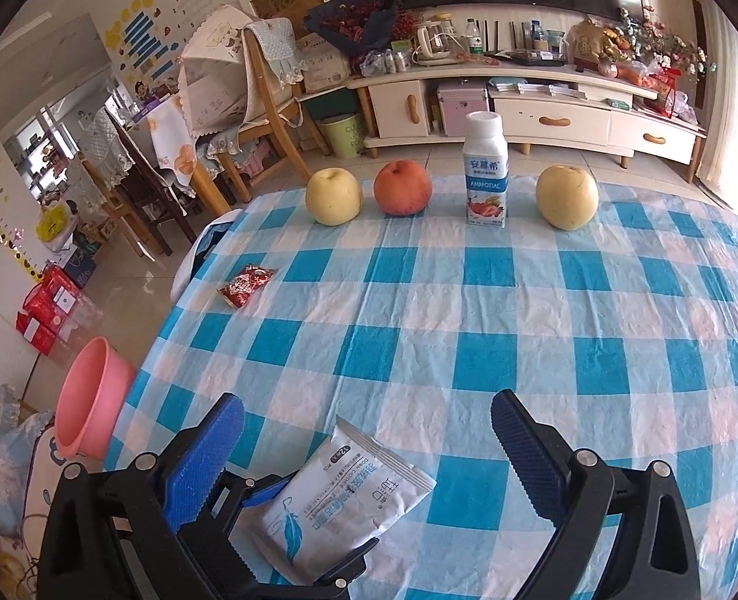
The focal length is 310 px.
What's the z-distance of point (x=194, y=313) from the camera? Roughly is fine.

16 inches

point (x=405, y=164) further than 7 inches from cam
Write 1 for yes and 0 for no.

1

Find the distance between point (x=552, y=419) and point (x=316, y=453). Roughly is fine.

8 inches

Compute the depth of point (x=316, y=453) in camera coordinates. Roughly is fine.

9 inches

Looking at this photo, what's the depth of point (x=462, y=68)? Roughly is fine.

39 inches

Give me the range from the camera to point (x=366, y=265). Roughly is fine.

14 inches

